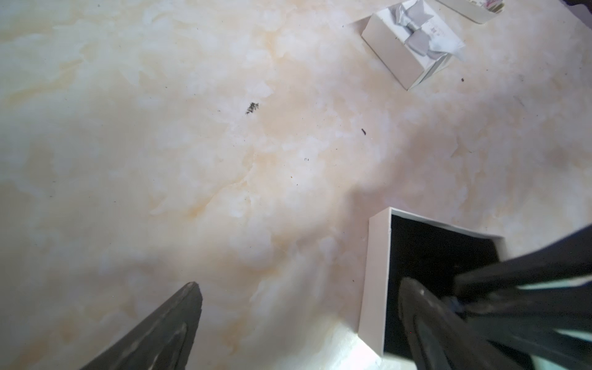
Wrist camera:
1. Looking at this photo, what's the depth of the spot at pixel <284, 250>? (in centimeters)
About 13.8 cm from the camera.
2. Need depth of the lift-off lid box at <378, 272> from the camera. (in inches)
Maybe 5.0 in.
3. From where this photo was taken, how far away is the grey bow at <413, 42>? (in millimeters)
I'd say 196 mm.
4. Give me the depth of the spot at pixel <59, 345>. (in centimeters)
The depth is 10.3 cm.
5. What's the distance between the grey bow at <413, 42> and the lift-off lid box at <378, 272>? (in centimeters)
It comes to 19.7 cm.
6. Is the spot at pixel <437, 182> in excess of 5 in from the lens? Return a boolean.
true
